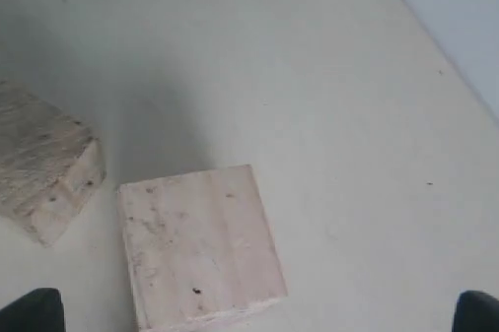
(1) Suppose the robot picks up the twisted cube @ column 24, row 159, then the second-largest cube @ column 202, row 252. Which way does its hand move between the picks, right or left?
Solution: right
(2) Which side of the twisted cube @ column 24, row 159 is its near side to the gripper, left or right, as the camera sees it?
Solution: right
